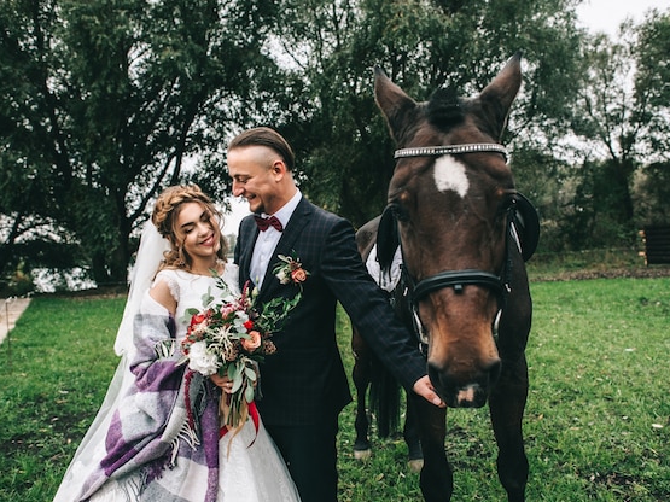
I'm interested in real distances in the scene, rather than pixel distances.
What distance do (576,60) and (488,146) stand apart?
21962 millimetres

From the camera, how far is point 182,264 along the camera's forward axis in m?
2.85

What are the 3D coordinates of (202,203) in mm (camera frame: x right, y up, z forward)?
(-744, 267, 2888)

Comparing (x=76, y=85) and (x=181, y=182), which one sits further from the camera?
(x=181, y=182)

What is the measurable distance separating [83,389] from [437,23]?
15587 millimetres

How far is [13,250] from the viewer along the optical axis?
2439 cm

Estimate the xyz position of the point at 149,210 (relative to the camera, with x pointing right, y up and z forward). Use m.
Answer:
(-8.20, 1.78, 22.76)

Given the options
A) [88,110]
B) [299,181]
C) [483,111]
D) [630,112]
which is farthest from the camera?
[630,112]

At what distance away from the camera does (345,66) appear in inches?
718

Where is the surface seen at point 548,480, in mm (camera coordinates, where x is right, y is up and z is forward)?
(1723, -1855, 4162)

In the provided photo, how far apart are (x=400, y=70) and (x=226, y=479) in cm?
1815

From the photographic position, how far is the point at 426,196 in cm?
210

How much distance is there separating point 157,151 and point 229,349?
69.1ft

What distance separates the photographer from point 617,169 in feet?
96.9

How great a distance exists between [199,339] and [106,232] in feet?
57.4

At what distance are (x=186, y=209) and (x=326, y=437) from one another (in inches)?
55.9

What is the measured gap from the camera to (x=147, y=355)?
259 centimetres

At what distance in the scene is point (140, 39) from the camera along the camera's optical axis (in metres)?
17.1

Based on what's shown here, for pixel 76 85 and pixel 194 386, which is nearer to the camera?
pixel 194 386

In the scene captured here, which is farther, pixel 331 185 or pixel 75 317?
pixel 331 185

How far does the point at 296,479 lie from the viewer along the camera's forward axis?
2.61m

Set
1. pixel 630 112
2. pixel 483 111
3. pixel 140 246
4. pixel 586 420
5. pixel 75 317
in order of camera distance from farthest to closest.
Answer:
1. pixel 630 112
2. pixel 75 317
3. pixel 586 420
4. pixel 140 246
5. pixel 483 111

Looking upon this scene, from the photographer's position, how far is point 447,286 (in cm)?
196
